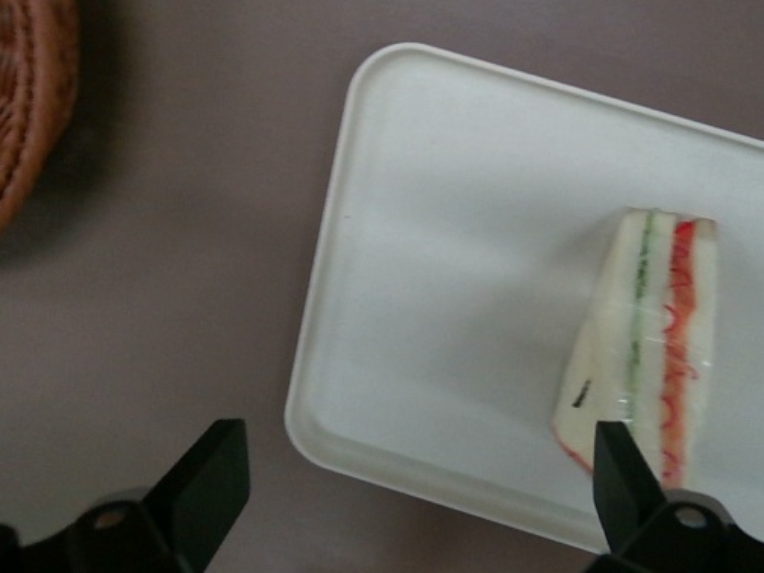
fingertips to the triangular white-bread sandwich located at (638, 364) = 12 cm
